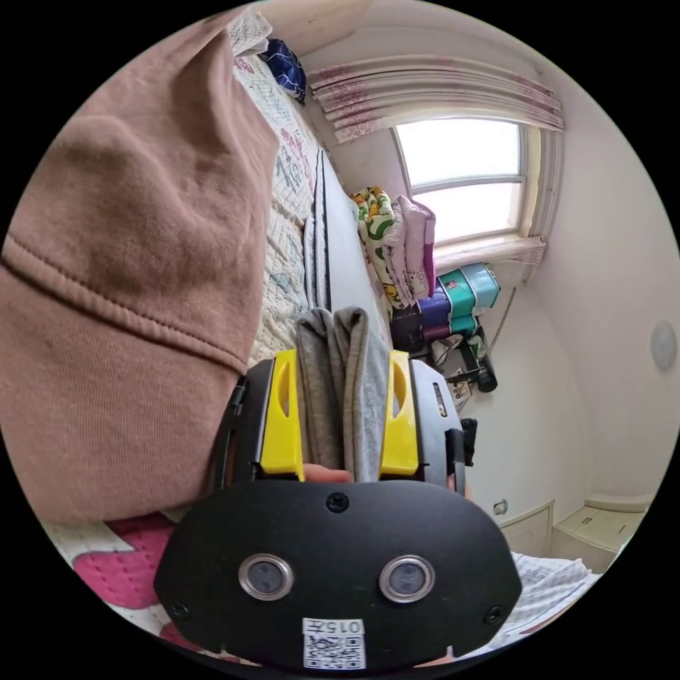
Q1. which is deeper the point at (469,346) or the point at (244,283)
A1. the point at (469,346)

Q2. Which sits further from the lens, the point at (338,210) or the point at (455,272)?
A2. the point at (455,272)

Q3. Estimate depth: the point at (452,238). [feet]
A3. 7.9 ft

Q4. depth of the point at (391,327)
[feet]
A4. 8.3 ft

